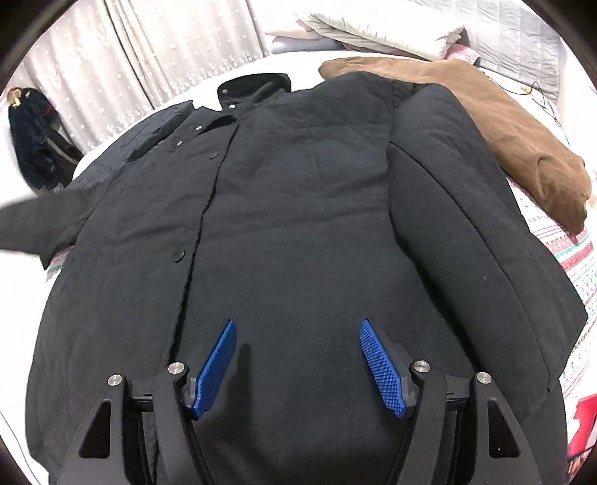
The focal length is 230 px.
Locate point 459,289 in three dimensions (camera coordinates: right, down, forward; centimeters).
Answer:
(9.8, 1.7, 11.6)

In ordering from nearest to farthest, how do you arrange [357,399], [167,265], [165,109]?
[357,399] → [167,265] → [165,109]

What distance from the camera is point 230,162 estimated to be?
0.27 metres

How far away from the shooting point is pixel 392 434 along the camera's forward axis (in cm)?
9.6

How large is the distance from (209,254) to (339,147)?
185mm

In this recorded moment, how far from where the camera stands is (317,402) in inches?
4.62

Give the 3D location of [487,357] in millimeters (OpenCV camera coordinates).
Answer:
(110, 56, 92)

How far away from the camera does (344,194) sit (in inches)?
8.07

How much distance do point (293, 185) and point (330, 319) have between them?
14.5 centimetres

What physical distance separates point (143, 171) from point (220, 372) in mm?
387

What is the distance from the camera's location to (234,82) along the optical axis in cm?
39.1

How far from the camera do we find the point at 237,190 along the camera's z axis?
248 millimetres

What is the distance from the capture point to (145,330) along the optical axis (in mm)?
163

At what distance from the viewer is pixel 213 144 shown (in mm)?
304

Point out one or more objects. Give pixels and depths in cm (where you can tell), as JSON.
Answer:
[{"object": "brown garment", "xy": [522, 141]}, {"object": "patterned bedsheet", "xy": [560, 257]}, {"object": "curtain", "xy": [149, 49]}, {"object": "large black coat", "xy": [298, 223], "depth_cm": 19.9}]

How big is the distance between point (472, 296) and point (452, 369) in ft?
0.15

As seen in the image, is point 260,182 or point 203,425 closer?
point 203,425

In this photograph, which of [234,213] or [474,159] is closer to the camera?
[474,159]
